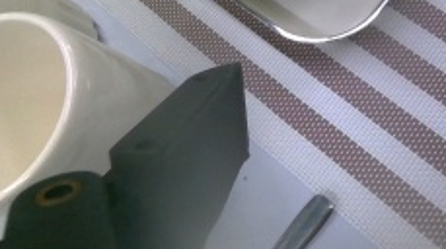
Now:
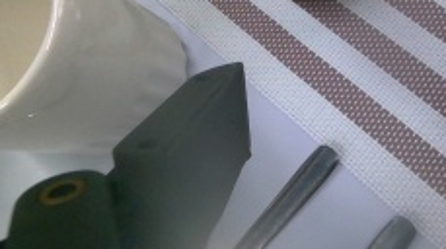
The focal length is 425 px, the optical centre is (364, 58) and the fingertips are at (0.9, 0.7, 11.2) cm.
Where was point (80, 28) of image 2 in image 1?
[92, 100]
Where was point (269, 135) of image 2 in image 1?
[268, 184]
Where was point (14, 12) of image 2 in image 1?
[30, 98]
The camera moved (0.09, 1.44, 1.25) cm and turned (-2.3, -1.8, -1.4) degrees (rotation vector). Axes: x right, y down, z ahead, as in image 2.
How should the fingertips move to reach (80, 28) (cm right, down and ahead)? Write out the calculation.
Match in image 1: (92, 100)
Lens distortion: small
With the camera's turn undone = (92, 100) rotated by (2.3, 1.8, 1.4) degrees = (110, 76)
Parallax in y = 76 - 28 = 48 px
Pixels from centre = 76 - 58 = 18 px
Depth = (focal length * move down - pixels from centre * move ahead) / parallax = (425 * 1.44 - 18 * 1.25) / 48 = (612 - 22.5) / 48 = 589.5 / 48 = 12.3 cm
Right of the camera = (x - centre x) * depth / focal length = (80 - 364) * 12.3 / 425 = -8.2 cm
Down from the camera = (y - centre y) * depth / focal length = (28 - 58) * 12.3 / 425 = -0.9 cm
Offset = (right, down, depth) - fingertips = (-8.2, -0.9, 12.3) - (0.9, 0.7, 11.2) = (-9.1, -1.6, 1.1) cm
Between the fingers? no
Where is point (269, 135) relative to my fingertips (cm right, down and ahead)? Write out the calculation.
Match in image 1: (268, 184)
Lens distortion: small
With the camera's turn undone = (268, 184) rotated by (2.3, 1.8, 1.4) degrees = (280, 163)
Parallax in y = 163 - 135 = 28 px
Pixels from centre = 163 - 58 = 105 px
Depth = (focal length * move down - pixels from centre * move ahead) / parallax = (425 * 1.44 - 105 * 1.25) / 28 = (612 - 131.25) / 28 = 480.75 / 28 = 17.2 cm
Right of the camera = (x - centre x) * depth / focal length = (269 - 364) * 17.2 / 425 = -3.8 cm
Down from the camera = (y - centre y) * depth / focal length = (135 - 58) * 17.2 / 425 = 3.1 cm
Offset = (right, down, depth) - fingertips = (-3.8, 3.1, 17.2) - (0.9, 0.7, 11.2) = (-4.7, 2.4, 6.0) cm
Between the fingers? no
